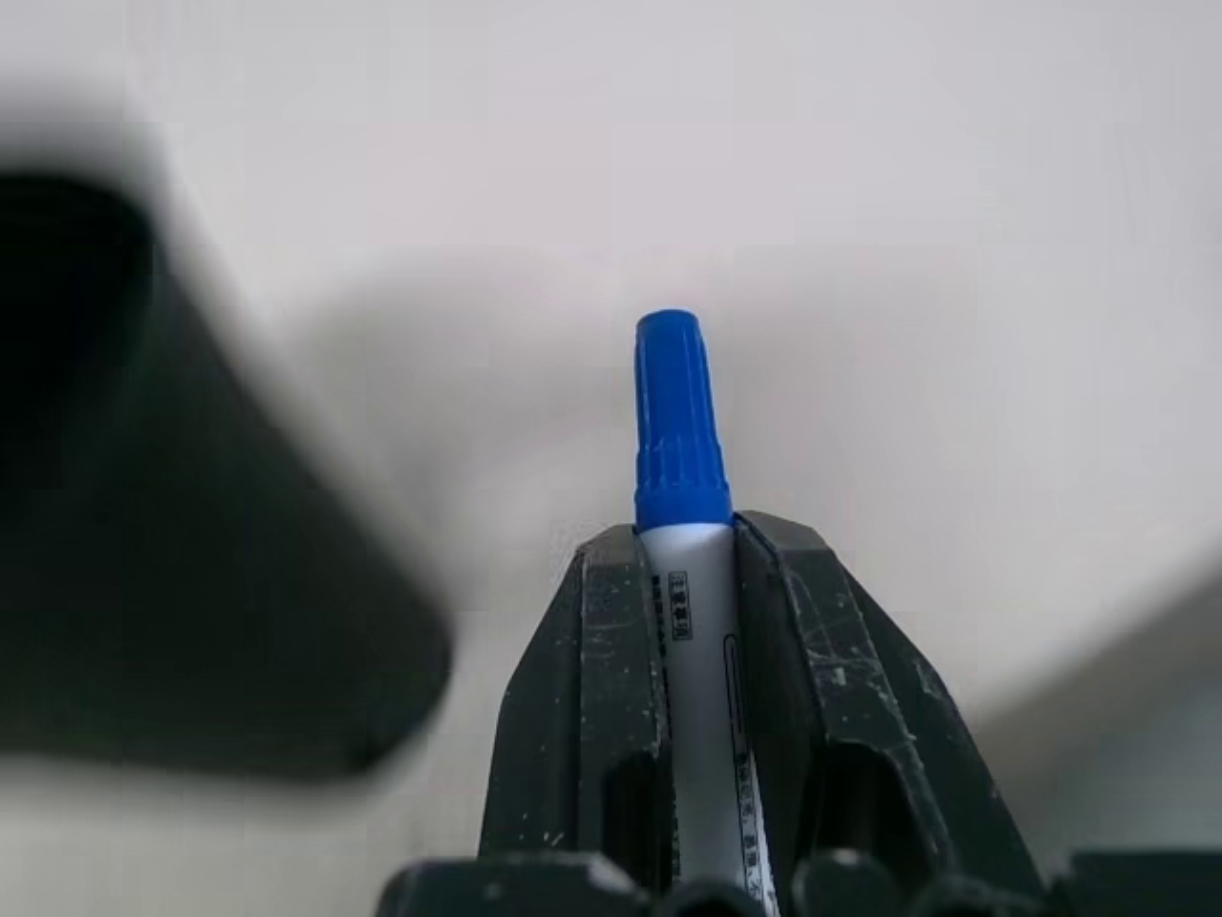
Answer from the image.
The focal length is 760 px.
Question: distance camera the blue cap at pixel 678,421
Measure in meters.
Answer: The blue cap at pixel 678,421 sits 0.103 meters from the camera.

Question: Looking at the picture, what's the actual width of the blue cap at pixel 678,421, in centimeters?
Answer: In reality, the blue cap at pixel 678,421 is 1.0 centimeters wide.

